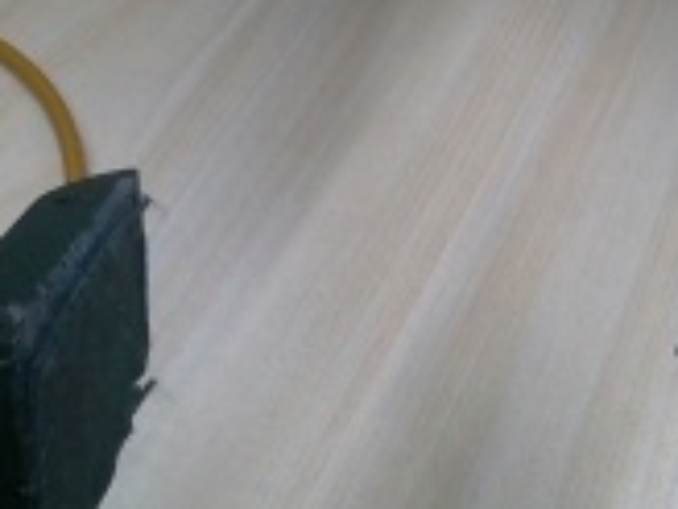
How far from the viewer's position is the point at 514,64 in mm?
234

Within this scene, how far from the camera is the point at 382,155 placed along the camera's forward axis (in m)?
0.218

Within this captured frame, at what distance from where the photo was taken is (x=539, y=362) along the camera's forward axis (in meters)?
0.189

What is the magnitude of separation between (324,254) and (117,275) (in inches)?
4.43

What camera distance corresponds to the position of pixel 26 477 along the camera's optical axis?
0.237ft

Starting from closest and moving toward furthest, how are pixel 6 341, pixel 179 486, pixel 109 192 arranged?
pixel 6 341 → pixel 109 192 → pixel 179 486

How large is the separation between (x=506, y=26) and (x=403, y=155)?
0.054m

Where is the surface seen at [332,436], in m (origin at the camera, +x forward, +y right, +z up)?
(0.181, -0.001, -0.036)

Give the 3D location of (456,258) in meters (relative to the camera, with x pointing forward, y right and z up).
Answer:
(0.202, 0.026, -0.001)

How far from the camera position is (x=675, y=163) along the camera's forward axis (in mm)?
216

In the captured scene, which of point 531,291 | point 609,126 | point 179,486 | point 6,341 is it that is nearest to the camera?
point 6,341

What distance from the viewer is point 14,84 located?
0.756 feet

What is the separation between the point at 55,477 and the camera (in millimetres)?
77

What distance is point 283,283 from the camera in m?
0.200

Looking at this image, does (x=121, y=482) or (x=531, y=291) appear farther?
(x=531, y=291)

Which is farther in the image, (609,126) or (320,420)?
(609,126)

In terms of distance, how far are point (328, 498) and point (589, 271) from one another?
76 mm

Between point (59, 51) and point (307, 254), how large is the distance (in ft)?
0.307

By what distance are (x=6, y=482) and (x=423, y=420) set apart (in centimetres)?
11.9

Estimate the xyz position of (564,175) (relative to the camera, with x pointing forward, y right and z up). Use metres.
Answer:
(0.215, 0.054, 0.019)

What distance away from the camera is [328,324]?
19.4 centimetres

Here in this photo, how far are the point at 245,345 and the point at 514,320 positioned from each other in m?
0.058

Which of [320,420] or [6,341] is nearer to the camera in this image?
[6,341]
